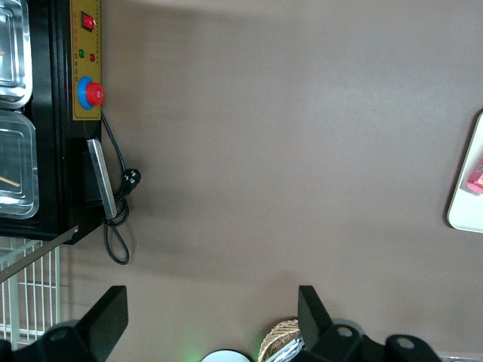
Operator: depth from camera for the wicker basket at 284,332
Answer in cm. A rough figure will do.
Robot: 65 cm.
